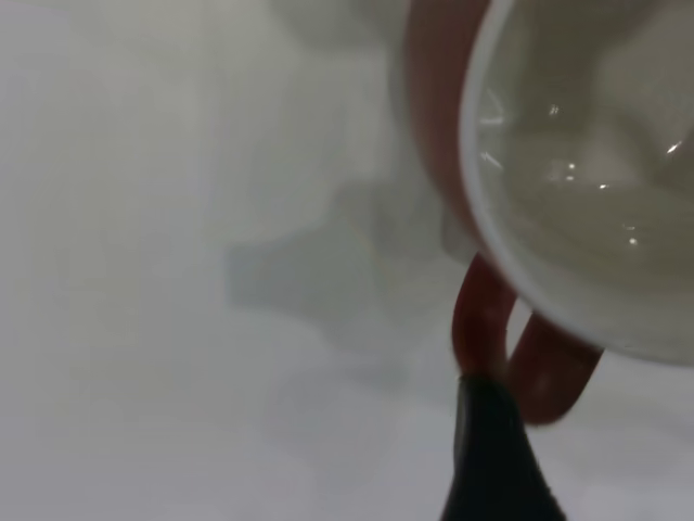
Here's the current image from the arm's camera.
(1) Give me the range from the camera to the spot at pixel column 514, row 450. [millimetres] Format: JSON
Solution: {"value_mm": 96}
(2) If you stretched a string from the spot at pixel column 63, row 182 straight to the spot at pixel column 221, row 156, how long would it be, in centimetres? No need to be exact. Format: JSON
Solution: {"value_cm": 5}
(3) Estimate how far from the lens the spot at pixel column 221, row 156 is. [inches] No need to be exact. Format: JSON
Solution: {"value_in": 9}
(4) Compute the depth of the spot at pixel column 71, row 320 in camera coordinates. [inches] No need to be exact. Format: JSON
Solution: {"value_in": 10}
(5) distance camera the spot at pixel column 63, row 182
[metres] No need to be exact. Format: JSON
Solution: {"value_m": 0.22}
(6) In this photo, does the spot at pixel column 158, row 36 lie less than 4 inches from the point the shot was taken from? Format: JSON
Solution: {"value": false}
